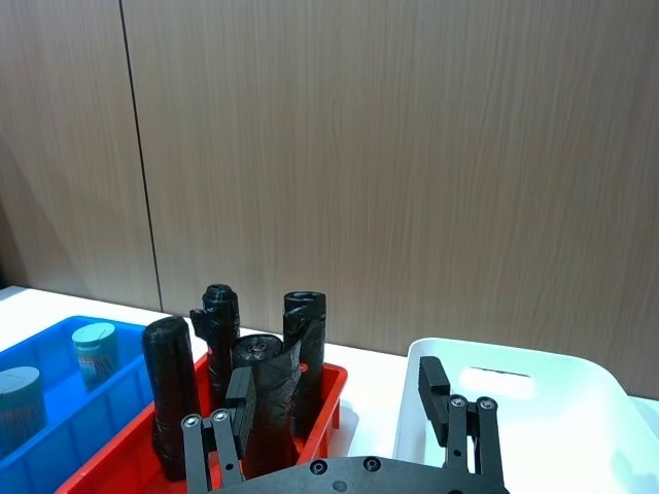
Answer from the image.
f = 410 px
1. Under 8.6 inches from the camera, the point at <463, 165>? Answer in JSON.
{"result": false}
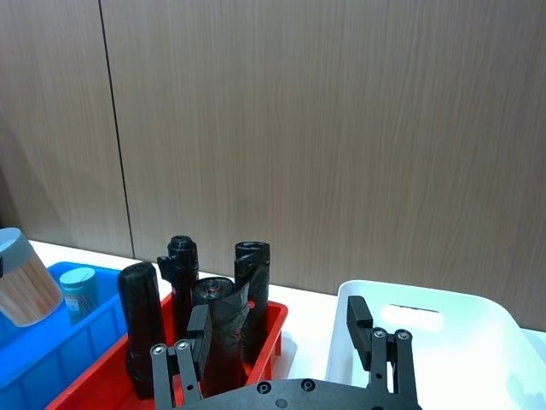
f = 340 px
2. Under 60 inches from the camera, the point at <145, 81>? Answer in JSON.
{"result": true}
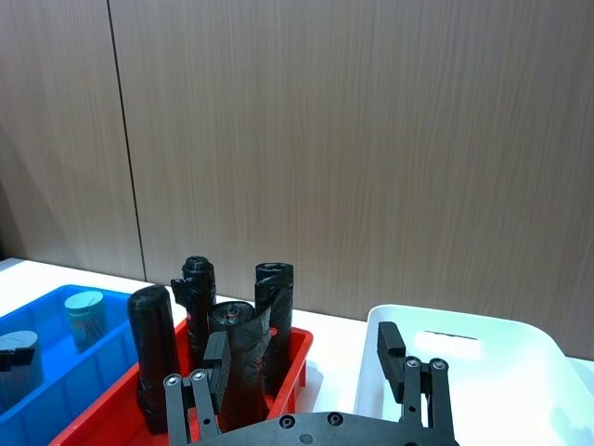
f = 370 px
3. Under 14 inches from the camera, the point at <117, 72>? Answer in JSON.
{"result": false}
